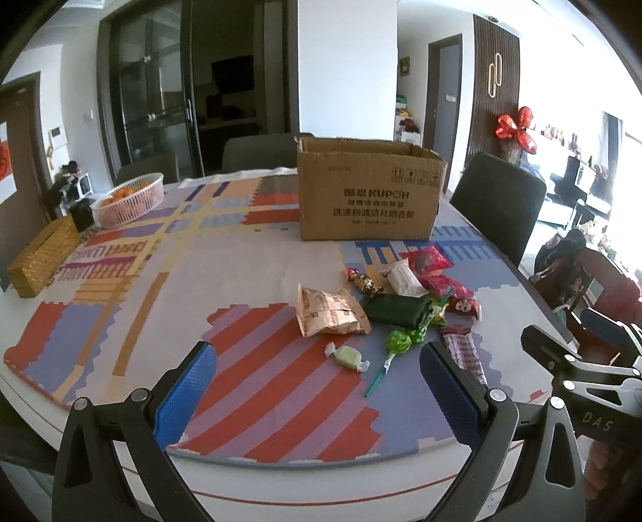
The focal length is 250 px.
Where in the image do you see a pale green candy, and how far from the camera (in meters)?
(347, 356), 0.231 meters

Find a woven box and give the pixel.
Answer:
[42, 257]

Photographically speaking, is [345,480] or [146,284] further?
[146,284]

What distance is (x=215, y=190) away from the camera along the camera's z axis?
2.096 ft

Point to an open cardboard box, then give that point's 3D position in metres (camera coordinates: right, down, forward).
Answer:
(367, 197), at (0.075, -0.114, 0.355)

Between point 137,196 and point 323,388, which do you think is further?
point 137,196

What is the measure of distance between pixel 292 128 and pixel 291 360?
145.2cm

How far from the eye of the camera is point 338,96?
1190 mm

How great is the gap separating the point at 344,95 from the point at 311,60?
29.9 cm

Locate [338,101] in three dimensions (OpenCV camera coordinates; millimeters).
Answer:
(122, -1025, 1212)

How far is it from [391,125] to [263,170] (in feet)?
3.36

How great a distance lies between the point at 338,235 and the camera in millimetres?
402

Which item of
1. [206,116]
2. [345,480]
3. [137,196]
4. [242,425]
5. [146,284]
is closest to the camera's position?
[345,480]

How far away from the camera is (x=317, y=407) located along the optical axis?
0.20 m

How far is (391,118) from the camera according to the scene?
128.3cm

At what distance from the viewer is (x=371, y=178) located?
13.18 inches

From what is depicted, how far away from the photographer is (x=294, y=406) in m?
0.20

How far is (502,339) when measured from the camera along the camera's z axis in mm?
240

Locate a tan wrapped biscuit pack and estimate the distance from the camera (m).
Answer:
(331, 311), 0.247 m

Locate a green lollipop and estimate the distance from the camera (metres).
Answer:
[397,343], 0.228 metres

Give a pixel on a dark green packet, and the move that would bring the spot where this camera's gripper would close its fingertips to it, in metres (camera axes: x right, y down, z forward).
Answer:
(395, 309), offset (0.086, 0.006, 0.130)

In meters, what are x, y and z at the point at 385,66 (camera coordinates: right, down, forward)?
(0.407, -1.242, 1.053)

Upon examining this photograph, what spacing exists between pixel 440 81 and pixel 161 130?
3503 millimetres
